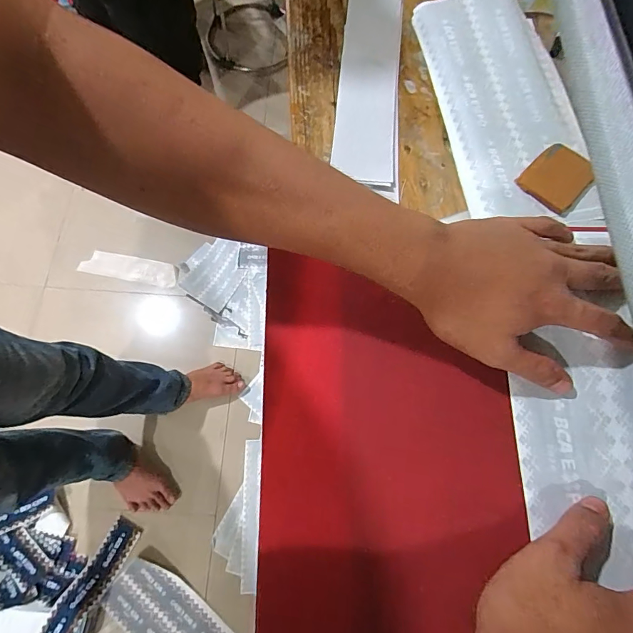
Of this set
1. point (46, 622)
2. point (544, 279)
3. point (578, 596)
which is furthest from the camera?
point (46, 622)

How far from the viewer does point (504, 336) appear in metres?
0.268

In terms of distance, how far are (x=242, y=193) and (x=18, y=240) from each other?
65.31 inches

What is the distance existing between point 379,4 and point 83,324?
1102 millimetres

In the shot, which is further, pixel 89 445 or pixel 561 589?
pixel 89 445

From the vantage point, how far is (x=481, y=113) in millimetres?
511

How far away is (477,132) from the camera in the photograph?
1.654ft

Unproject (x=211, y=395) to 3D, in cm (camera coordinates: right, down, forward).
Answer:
(-27.9, 20.9, 106.7)

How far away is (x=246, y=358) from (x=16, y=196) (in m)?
1.098

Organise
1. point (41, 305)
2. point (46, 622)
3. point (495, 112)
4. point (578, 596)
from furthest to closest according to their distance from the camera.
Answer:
1. point (41, 305)
2. point (46, 622)
3. point (495, 112)
4. point (578, 596)

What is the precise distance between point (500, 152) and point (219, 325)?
34.83 inches

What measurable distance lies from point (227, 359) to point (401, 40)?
0.872 metres

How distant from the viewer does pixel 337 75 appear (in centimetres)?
54.2

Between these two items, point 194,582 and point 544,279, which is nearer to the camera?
point 544,279

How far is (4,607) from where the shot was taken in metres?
0.890

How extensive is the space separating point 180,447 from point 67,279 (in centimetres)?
61.8

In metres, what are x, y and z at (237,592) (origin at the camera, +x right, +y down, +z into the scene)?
(-0.189, 0.661, 0.964)

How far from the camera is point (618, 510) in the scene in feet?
0.912

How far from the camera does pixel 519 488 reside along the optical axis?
28.0cm

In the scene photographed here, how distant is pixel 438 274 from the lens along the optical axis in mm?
260

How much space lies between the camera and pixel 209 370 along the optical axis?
3.663 ft

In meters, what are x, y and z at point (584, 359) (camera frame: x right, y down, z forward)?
(0.208, 0.034, 0.312)
